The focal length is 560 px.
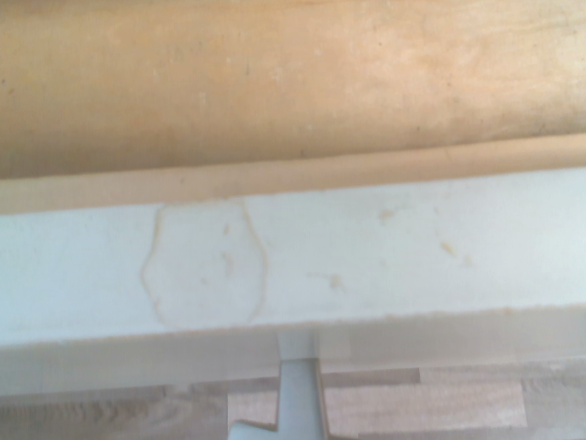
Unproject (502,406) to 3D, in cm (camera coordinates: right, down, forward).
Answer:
(30.6, 27.3, 83.0)

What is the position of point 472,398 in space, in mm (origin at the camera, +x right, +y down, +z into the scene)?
(264, 263, 836)

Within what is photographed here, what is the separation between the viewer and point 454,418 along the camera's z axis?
830 millimetres

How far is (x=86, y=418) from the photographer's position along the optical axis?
873 mm

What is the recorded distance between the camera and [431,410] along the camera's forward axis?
2.742 feet

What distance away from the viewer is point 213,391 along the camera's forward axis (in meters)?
0.869

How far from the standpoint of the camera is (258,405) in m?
0.857

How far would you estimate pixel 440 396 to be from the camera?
0.840 m

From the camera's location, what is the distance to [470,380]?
0.844 meters

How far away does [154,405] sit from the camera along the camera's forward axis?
2.854ft

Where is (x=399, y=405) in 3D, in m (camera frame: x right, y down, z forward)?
(0.158, 0.276, 0.841)

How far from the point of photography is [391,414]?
33.02 inches
